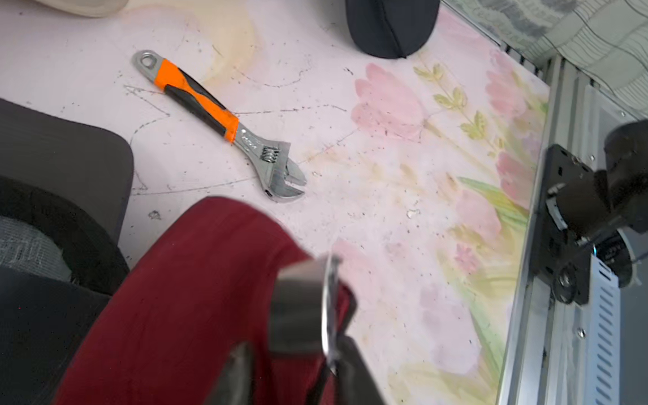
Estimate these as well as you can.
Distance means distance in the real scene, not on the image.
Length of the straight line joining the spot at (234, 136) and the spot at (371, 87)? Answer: Looks like 0.196 m.
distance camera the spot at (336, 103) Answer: I'd estimate 0.433 m.
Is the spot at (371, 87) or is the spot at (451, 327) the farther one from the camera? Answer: The spot at (371, 87), I'd say.
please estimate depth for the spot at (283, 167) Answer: It's 0.362 m away.
